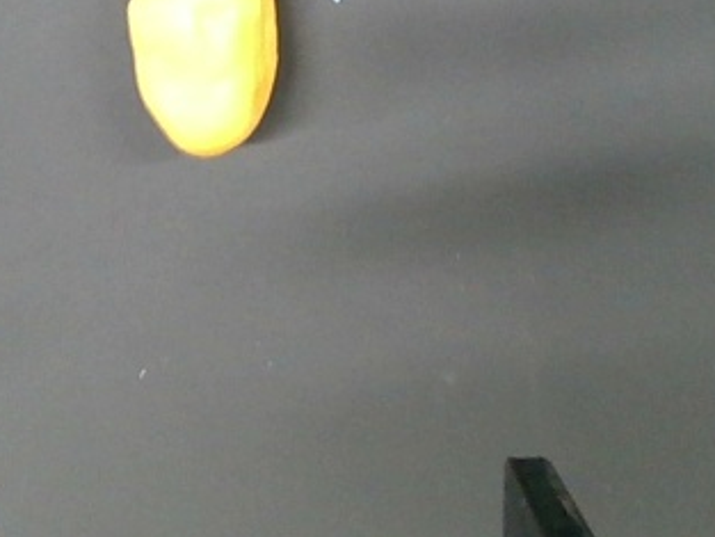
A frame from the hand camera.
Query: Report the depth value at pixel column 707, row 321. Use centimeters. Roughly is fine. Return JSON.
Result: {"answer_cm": 45}
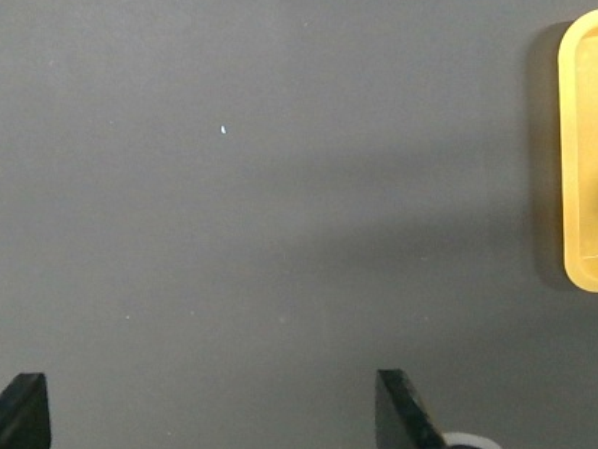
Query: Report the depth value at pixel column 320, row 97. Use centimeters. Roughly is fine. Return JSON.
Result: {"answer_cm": 52}
